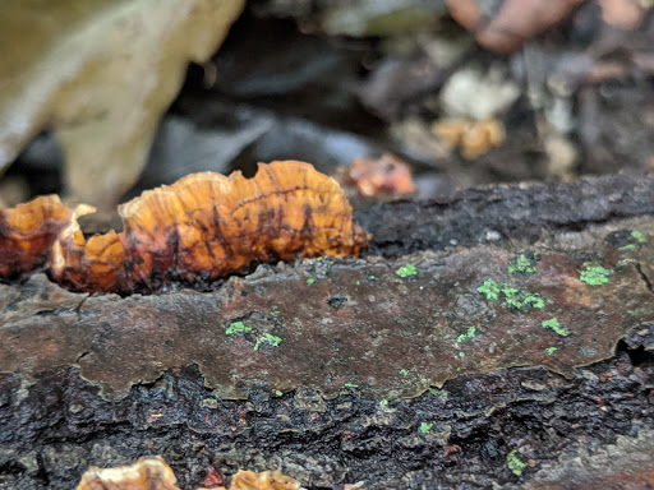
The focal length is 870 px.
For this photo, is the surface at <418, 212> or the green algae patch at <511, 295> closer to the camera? green algae patch at <511, 295>
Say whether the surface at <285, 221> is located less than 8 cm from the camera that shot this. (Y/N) N
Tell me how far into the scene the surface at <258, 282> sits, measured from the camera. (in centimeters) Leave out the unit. 13.0
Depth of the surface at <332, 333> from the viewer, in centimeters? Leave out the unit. 12.6
